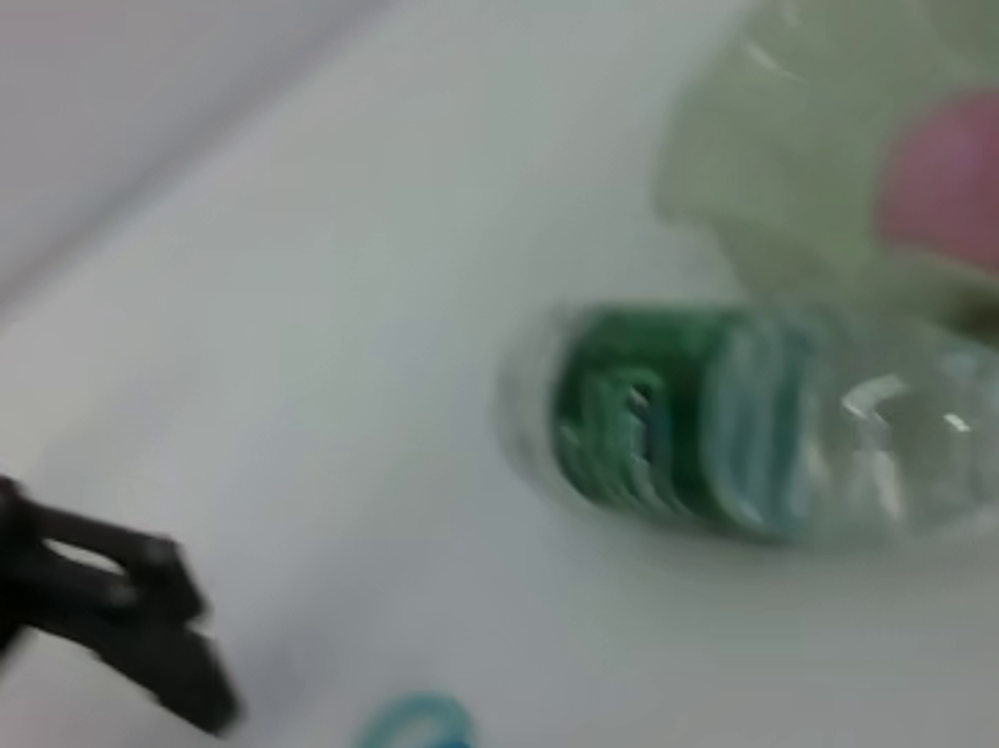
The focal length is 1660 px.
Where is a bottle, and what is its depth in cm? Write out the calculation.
Position in the image: (810, 427)
Edge pixels: (822, 306), (822, 545)
Span in pixels = 545 - 306 = 239 px
Real span ≈ 5.8 cm
Distance from the camera = focal length · real span / span in pixels = 1660 · 5.8 / 239 = 40.3 cm
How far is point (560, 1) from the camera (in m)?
0.793
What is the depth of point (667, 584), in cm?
44.7
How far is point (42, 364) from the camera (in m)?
0.760
